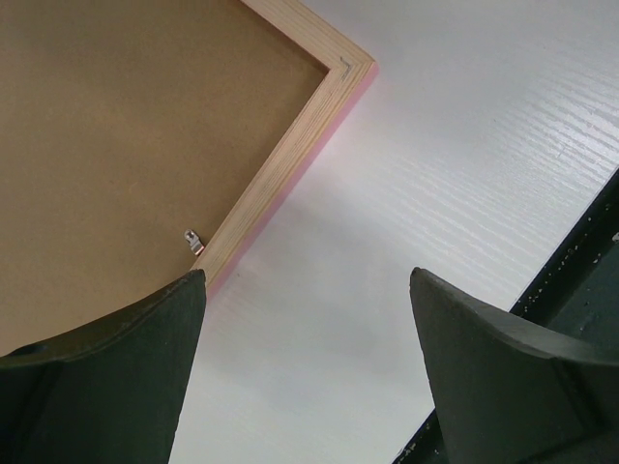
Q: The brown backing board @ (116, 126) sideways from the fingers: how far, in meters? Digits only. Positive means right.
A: -0.116
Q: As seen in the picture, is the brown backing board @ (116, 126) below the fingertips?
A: no
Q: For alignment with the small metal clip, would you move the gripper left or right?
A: left
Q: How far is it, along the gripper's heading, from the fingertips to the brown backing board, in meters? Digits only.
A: 0.113
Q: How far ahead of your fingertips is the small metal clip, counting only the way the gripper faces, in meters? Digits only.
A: 0.059
